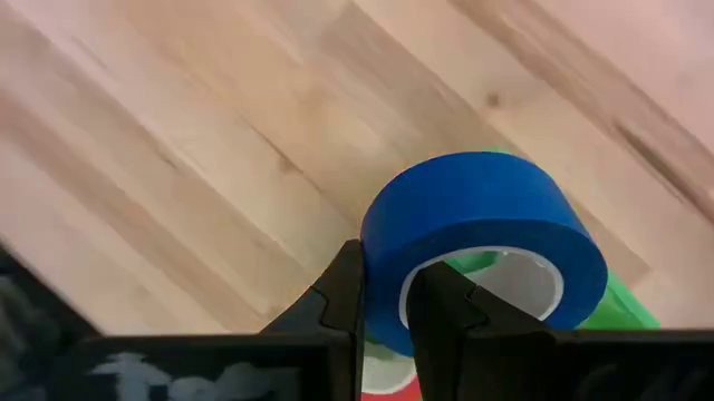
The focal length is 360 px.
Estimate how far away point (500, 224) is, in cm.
8.0
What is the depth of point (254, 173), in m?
0.210
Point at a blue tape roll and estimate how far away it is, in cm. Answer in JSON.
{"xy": [472, 199], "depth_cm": 8.3}
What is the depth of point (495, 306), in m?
0.068
